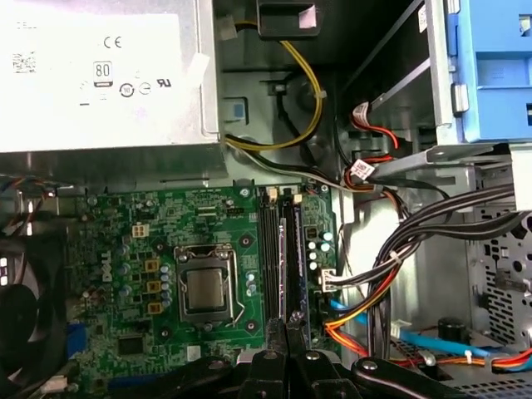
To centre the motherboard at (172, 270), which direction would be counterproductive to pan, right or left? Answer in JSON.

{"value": "right"}

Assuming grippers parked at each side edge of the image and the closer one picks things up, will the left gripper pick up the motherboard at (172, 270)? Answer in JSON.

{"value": "yes"}

